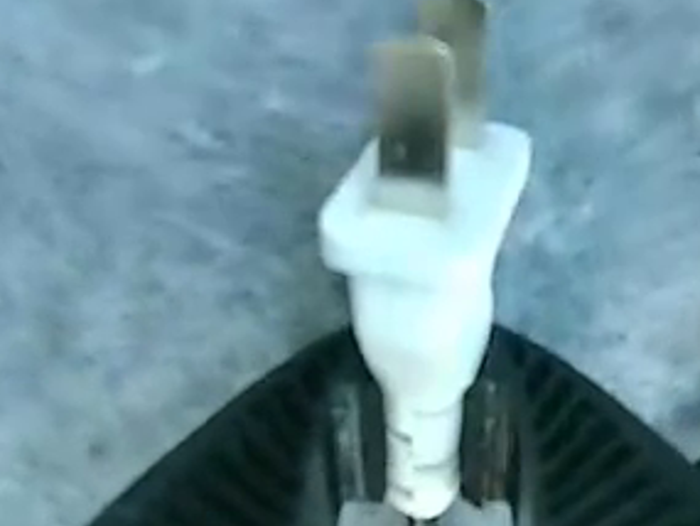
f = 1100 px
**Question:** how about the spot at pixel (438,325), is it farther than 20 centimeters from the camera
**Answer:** no

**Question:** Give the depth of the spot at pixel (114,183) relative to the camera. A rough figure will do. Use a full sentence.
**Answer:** The spot at pixel (114,183) lies at roughly 11 centimeters from the camera.

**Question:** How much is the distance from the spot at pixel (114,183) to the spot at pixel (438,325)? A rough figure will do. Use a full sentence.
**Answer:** The actual distance between the spot at pixel (114,183) and the spot at pixel (438,325) is close to 4 centimeters.

